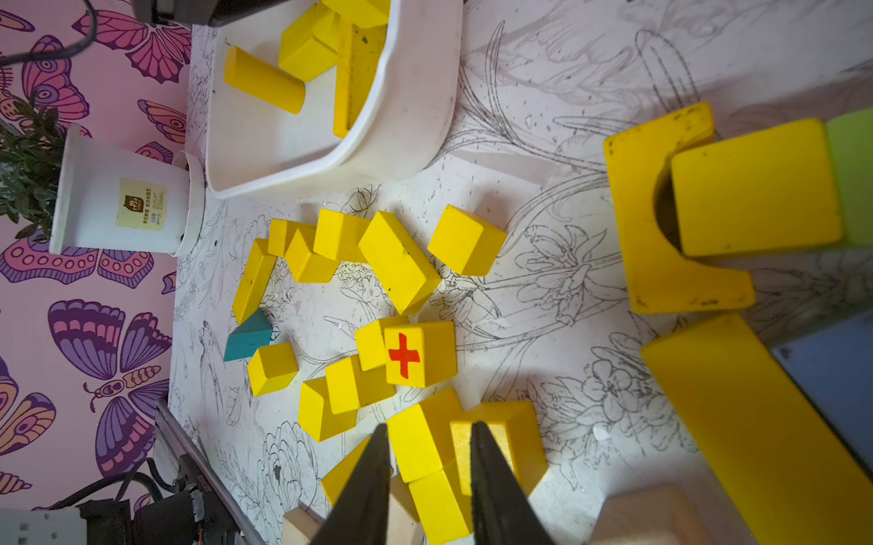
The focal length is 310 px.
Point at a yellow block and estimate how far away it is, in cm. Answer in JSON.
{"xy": [729, 373], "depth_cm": 9.5}
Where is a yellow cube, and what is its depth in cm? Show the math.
Location: (465, 245)
Endpoints: (436, 228), (496, 258)
Apparent size = √((496 − 436)² + (258 − 228)²) = 67 px
Actual size ≈ 3.4 cm
Depth = focal length × actual size / apparent size = 310 × 3.4 / 67 = 15.7 cm
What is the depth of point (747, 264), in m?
0.104
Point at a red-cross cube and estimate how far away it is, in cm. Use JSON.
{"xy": [423, 358], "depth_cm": 15.4}
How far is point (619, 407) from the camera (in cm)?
12.5
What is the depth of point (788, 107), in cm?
10.0
